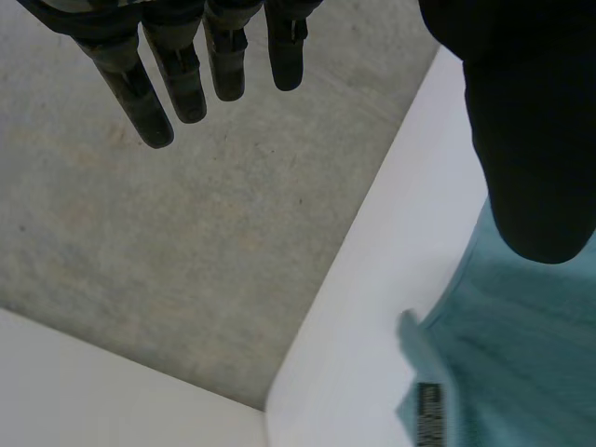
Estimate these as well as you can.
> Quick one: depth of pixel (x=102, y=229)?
About 22.9 inches from the camera.
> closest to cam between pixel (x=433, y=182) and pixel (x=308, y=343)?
Pixel (x=433, y=182).
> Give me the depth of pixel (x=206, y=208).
It's roughly 23.9 inches from the lens.
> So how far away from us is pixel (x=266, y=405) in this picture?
About 24.4 inches.
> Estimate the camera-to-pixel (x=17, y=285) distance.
The camera is 22.2 inches from pixel (x=17, y=285).
